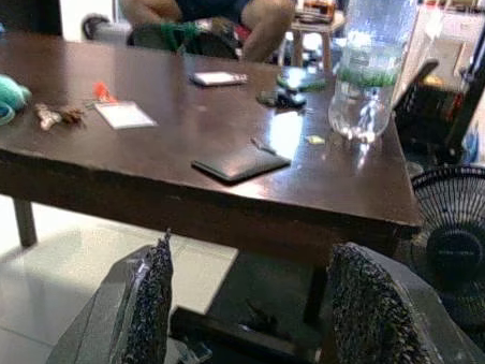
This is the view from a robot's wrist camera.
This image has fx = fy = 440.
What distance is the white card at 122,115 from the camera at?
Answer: 60.4 cm.
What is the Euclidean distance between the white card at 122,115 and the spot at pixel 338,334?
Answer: 55.0 cm.
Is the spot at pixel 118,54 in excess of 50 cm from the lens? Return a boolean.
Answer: True
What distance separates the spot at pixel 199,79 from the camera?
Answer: 82.5 cm.
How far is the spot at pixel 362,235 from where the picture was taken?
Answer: 39.8 cm.
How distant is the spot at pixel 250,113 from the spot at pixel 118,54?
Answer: 49.5 cm.
